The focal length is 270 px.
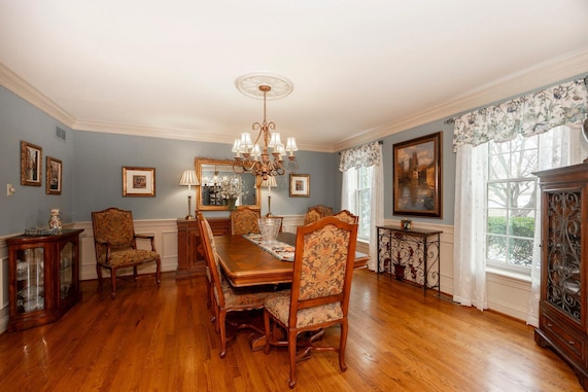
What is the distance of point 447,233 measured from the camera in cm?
339

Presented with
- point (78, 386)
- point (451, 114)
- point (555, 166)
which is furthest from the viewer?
point (451, 114)

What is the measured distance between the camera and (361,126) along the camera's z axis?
4396 millimetres

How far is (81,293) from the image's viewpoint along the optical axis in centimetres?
355

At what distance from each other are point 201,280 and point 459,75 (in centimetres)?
420

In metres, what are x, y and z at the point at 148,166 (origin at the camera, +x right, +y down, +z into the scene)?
(-2.35, -0.48, 4.54)

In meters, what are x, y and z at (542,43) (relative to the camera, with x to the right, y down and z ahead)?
(1.90, -1.16, 2.07)

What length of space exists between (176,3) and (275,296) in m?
2.05

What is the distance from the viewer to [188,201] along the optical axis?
15.3 feet

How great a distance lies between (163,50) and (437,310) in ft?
11.8

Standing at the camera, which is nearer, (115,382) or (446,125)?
(115,382)

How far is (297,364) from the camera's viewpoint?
6.57 feet

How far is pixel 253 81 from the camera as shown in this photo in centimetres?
269

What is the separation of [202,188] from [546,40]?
454 cm

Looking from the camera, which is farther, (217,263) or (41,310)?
(41,310)

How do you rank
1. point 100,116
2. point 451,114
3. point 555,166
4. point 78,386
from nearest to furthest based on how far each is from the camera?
point 78,386 < point 555,166 < point 451,114 < point 100,116

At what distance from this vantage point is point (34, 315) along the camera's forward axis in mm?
2676

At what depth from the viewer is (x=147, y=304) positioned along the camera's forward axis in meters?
3.22

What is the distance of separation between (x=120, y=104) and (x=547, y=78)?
14.8 feet

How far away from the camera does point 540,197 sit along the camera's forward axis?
2326 millimetres

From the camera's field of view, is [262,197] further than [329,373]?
Yes

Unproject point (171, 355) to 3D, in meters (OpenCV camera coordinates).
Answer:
(-0.95, 1.24, 2.13)

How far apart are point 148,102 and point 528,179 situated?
4240mm
